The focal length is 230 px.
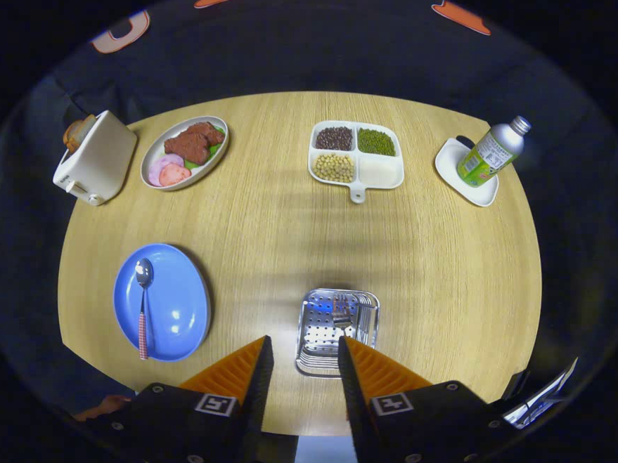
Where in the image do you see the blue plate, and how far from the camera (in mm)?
[168, 306], 292 mm

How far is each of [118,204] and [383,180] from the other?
21.06 inches

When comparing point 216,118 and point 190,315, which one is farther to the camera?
point 216,118

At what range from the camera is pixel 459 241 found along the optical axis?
31.0 cm

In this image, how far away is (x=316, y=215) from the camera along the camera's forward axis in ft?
1.112

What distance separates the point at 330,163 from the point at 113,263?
0.464m

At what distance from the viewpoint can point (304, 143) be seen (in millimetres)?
391

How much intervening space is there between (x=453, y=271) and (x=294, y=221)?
25.7 centimetres

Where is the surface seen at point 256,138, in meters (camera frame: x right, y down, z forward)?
(-0.099, -0.209, 0.404)

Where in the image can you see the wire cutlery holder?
(337, 330)

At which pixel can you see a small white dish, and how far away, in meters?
(452, 163), 0.353 meters

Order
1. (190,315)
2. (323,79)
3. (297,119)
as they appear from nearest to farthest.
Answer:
(190,315) → (297,119) → (323,79)

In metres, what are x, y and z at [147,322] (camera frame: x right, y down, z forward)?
(-0.266, 0.165, 0.282)

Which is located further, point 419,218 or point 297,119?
point 297,119

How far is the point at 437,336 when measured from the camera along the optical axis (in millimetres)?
262

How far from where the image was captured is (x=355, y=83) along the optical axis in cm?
46.0

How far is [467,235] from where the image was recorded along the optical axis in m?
0.313

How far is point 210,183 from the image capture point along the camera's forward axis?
37.2 centimetres

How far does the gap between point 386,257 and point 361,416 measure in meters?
0.270

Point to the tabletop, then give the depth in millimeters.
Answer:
(286, 225), 336 millimeters

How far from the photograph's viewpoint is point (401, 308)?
0.282m
